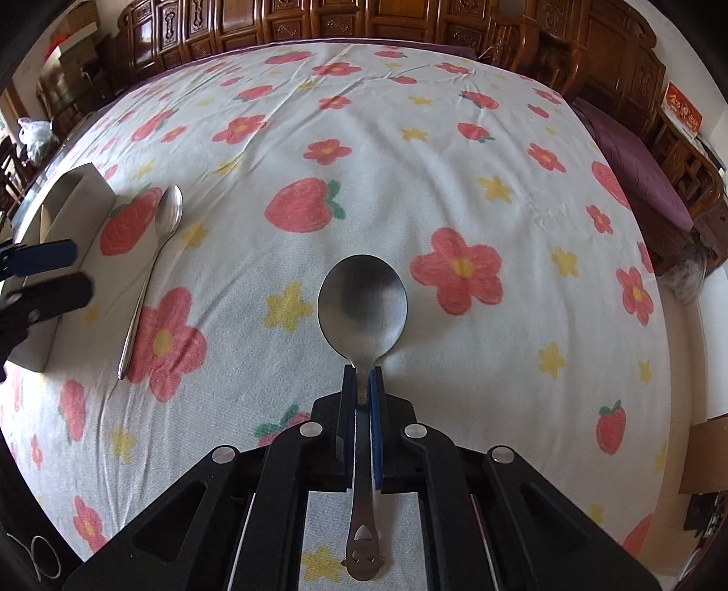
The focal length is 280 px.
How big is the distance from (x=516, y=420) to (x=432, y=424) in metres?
0.05

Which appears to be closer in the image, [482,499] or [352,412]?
[482,499]

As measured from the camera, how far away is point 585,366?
0.13 meters

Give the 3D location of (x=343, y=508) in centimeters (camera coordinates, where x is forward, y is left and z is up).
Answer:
(10.5, 0.9, -9.3)

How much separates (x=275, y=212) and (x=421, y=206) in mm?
94

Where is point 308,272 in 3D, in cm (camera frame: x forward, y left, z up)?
(15.2, 3.0, 1.9)

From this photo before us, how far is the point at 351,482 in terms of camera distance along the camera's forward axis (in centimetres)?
6.8

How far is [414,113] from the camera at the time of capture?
0.729 feet

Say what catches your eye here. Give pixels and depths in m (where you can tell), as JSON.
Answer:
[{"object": "cardboard box", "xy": [705, 454]}, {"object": "purple under-cloth", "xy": [637, 172]}, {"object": "loose spoon", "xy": [168, 213], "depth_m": 0.166}]

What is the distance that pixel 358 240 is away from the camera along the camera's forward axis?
16.0 centimetres

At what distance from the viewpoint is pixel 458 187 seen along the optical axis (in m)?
0.18

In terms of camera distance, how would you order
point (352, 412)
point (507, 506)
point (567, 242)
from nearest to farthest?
point (507, 506), point (352, 412), point (567, 242)

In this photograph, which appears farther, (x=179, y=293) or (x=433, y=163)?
(x=433, y=163)

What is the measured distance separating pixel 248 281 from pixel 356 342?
72mm

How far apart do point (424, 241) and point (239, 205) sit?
0.416 feet

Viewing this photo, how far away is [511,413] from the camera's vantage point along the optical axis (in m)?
0.12

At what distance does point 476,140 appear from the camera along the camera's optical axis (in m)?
0.21

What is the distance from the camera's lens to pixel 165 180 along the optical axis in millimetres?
193
